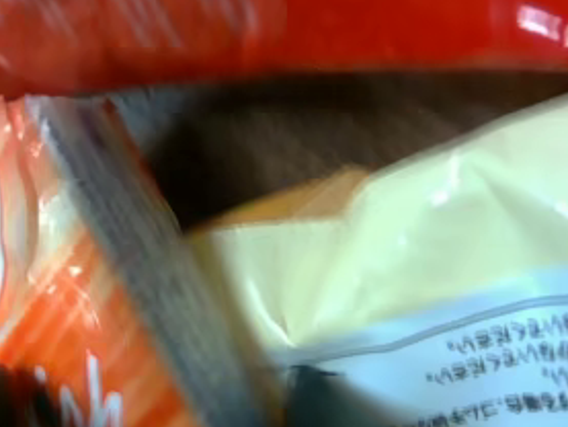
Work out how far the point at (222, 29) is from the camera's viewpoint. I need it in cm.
Roughly 7.7 cm from the viewpoint.
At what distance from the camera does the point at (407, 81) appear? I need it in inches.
4.0 in or so.
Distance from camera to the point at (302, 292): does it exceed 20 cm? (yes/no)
No
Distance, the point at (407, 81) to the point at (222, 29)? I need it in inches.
About 1.4 in apart.
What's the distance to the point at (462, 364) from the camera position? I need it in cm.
Approximately 9.0 cm.
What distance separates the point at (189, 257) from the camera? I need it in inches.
It's roughly 4.0 in from the lens.
